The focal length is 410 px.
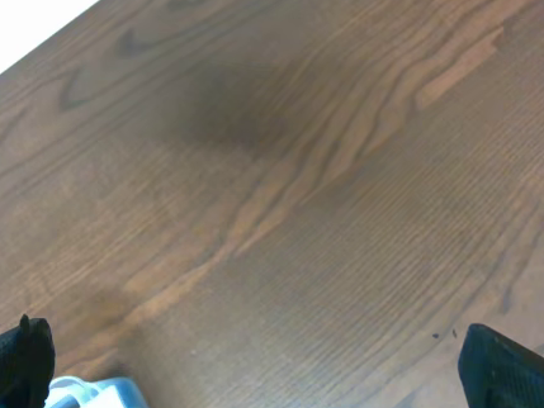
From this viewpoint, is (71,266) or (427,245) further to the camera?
(71,266)

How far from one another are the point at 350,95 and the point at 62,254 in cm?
32.8

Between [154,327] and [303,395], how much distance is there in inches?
5.78

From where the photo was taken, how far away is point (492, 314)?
34.7cm

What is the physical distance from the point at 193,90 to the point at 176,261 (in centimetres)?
18.1

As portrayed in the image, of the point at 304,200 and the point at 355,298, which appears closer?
the point at 355,298

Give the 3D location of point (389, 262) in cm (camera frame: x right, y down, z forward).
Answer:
(10.4, 5.2, 36.6)

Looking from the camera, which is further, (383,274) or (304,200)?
(304,200)

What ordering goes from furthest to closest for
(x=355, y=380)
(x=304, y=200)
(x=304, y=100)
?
(x=304, y=100) > (x=304, y=200) > (x=355, y=380)

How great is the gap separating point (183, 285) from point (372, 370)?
0.597 ft

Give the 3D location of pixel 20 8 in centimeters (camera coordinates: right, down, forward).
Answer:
(-26.6, -20.8, 42.2)

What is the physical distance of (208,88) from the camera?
0.432 m

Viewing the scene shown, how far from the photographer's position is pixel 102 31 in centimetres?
46.7

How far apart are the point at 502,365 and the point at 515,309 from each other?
12.30 inches

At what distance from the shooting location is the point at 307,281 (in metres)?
0.370

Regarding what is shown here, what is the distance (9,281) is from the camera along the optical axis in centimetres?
40.3

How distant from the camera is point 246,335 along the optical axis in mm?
364

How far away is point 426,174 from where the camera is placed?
38.2cm

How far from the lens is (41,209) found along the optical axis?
41.9 centimetres

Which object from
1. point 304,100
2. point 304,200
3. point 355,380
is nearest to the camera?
point 355,380

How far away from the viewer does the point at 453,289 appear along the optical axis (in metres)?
0.355

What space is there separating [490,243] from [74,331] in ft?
1.271

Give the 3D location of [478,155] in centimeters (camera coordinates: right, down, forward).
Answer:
(18.8, -4.5, 38.1)
